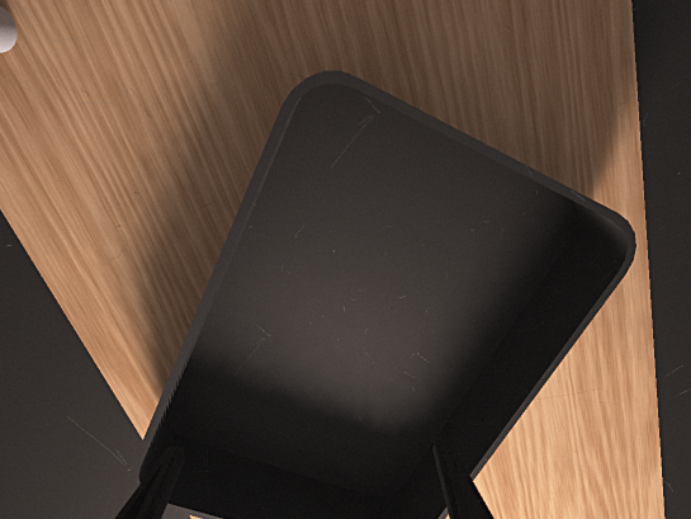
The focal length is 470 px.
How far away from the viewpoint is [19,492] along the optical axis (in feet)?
0.89

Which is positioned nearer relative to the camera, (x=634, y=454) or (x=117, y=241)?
(x=117, y=241)

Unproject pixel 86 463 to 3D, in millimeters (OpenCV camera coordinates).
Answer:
(-143, 112, 266)

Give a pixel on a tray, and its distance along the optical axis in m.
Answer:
(374, 321), 0.232 m

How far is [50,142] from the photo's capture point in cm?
19.7

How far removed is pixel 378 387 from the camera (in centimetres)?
24.8

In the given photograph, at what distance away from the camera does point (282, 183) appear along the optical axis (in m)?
0.20

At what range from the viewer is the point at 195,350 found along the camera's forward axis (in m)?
0.24

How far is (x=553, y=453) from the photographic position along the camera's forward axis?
275 mm

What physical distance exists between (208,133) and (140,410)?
15.2cm

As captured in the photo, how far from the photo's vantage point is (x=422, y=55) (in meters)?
0.19

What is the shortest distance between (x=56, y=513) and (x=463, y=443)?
236mm

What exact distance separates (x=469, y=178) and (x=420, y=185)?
0.02 metres

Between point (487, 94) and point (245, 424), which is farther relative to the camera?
point (245, 424)

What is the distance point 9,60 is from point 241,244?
0.11 m

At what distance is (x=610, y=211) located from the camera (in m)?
0.17

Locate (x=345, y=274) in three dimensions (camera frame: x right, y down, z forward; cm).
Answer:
(0.0, 0.7, 22.2)

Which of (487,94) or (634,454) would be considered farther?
(634,454)
